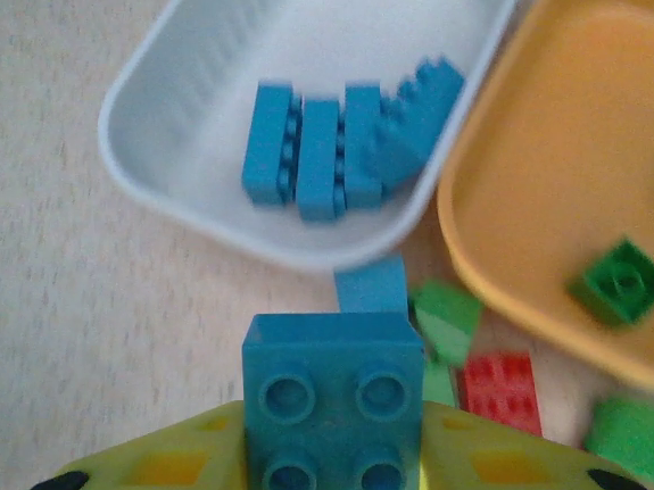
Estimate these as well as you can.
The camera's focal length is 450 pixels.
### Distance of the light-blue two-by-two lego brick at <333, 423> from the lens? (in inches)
3.1 inches

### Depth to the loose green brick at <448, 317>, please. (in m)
0.204 metres

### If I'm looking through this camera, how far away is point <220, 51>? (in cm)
27.4 centimetres

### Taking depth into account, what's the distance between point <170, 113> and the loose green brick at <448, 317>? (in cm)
18.7 centimetres

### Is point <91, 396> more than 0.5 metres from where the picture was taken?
no

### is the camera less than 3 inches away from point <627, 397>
no

